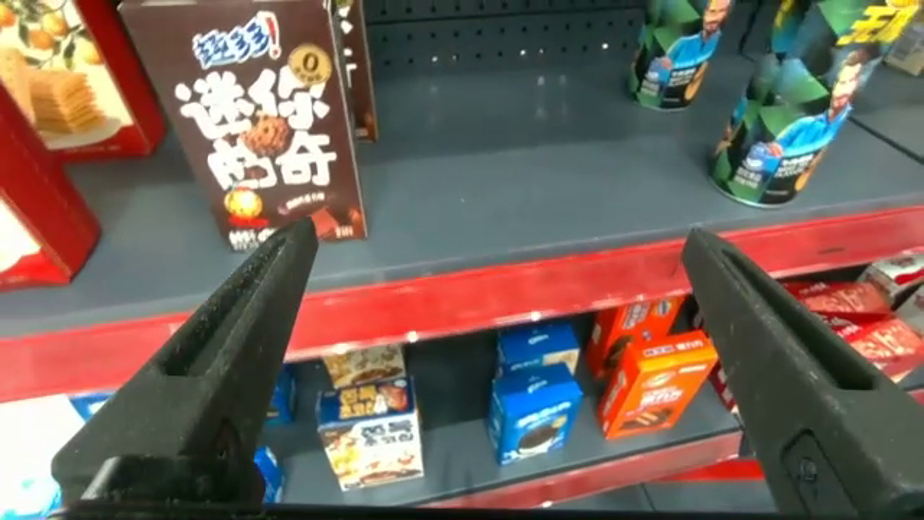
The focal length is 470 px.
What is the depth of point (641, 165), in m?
0.394
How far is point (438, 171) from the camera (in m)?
0.381
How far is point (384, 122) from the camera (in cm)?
43.3
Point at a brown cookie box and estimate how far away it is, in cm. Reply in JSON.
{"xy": [260, 123], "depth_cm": 25.6}
